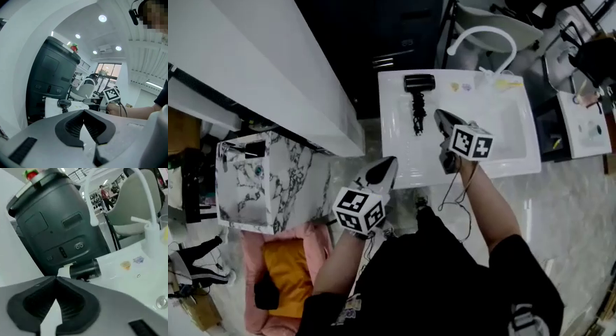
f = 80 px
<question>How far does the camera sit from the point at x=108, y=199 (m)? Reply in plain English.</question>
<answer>It's roughly 3.982 m from the lens.</answer>
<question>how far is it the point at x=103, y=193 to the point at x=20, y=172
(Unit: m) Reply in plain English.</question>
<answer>About 4.611 m, straight-line.</answer>
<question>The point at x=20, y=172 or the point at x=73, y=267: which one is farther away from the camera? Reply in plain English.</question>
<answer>The point at x=20, y=172 is the farther one.</answer>
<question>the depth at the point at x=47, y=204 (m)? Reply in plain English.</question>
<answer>0.367 m, roughly.</answer>
